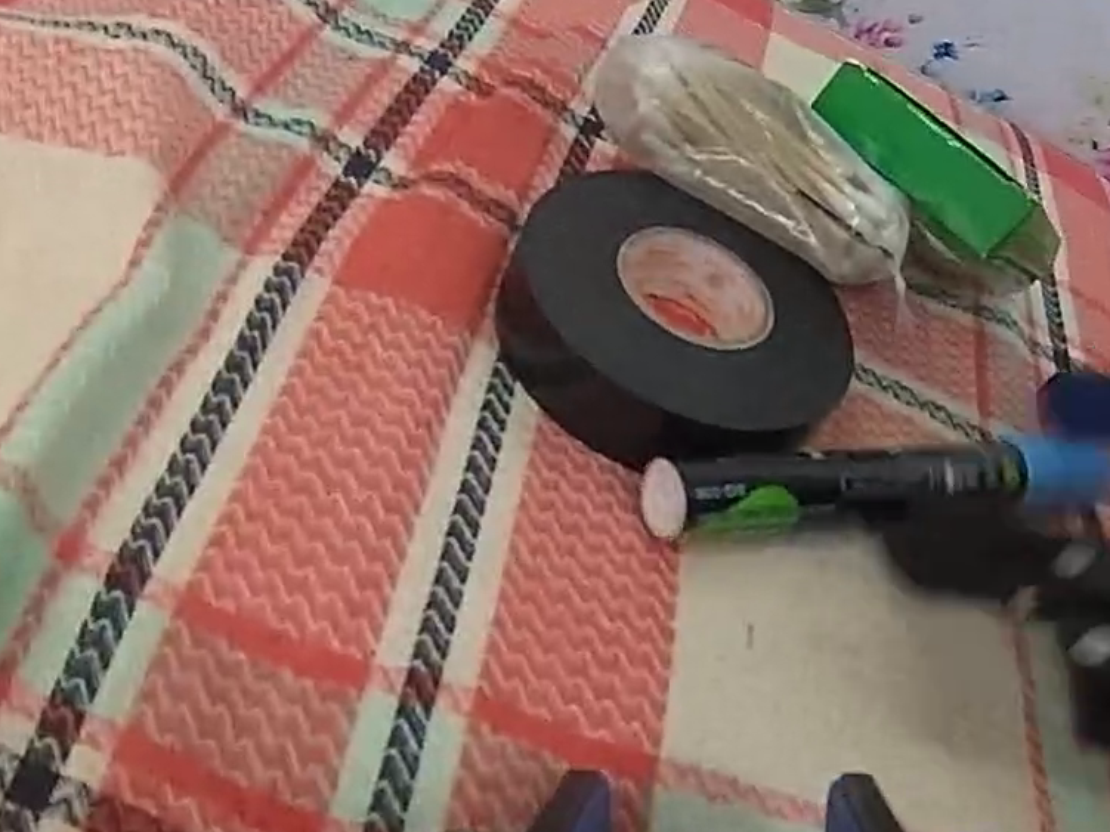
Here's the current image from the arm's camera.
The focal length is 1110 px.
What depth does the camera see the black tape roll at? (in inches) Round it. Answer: 9 inches
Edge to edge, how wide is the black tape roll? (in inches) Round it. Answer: 3 inches
